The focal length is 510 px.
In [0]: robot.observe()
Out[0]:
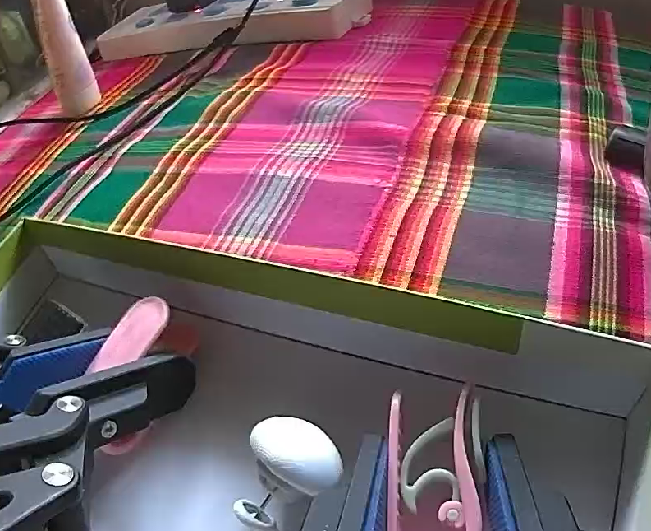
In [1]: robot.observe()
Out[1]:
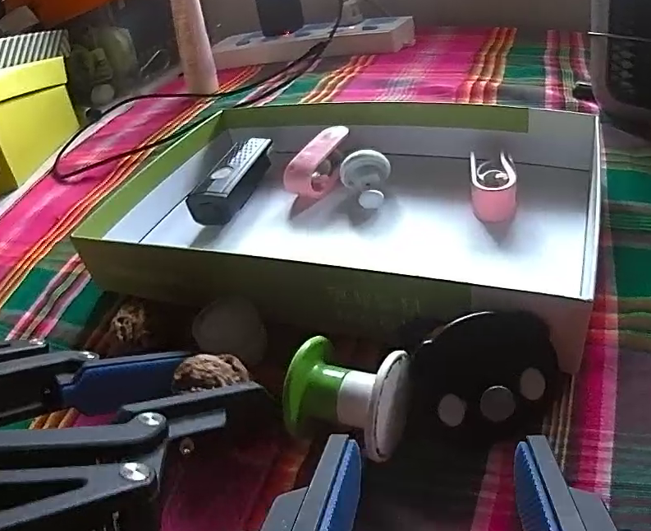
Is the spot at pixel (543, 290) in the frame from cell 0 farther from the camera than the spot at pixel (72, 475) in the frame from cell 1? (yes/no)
Yes.

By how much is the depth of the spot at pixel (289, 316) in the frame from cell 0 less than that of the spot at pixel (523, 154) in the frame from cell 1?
108 mm.

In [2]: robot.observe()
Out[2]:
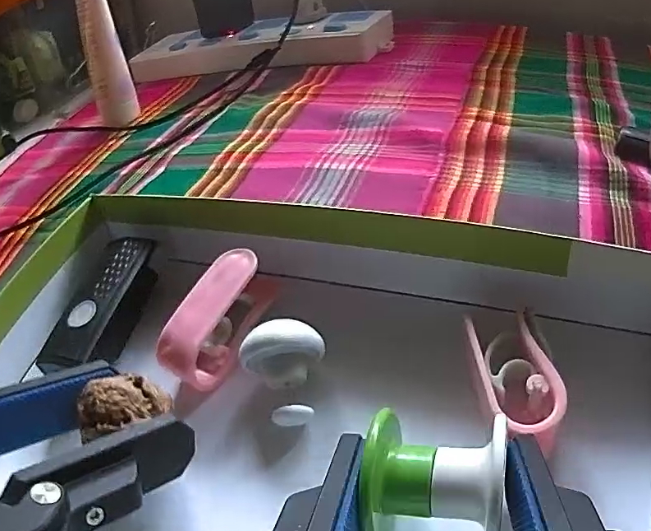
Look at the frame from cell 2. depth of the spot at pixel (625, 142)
223 mm.

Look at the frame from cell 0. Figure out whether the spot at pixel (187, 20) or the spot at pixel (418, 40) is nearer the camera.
The spot at pixel (418, 40).

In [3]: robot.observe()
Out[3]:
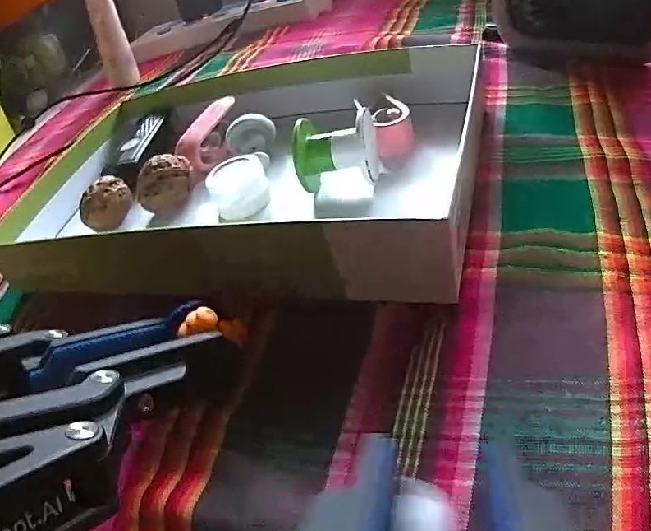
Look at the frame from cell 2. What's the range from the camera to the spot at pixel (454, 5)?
456 mm.

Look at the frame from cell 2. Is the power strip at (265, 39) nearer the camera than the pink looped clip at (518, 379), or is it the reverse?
The pink looped clip.

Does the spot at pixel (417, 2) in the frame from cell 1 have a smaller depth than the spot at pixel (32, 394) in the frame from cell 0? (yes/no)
No.

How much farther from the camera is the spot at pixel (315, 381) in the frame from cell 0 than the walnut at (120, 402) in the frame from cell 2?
24 mm.

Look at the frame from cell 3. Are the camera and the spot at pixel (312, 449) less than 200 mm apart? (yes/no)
Yes.

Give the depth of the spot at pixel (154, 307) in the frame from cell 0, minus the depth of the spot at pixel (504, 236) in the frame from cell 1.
-69 mm.

